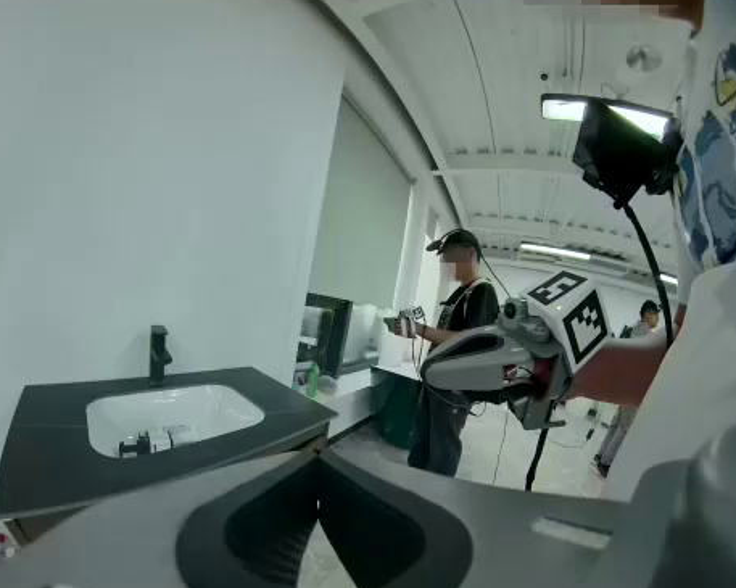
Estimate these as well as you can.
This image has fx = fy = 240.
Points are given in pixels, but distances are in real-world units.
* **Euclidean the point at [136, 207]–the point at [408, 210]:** 2436 millimeters
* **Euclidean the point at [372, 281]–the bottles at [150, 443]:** 1895 millimeters
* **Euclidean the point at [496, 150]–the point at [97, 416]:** 3223 millimeters
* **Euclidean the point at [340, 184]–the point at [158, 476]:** 1686 millimeters
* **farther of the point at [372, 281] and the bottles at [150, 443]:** the point at [372, 281]
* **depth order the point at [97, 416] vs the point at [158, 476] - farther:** the point at [97, 416]
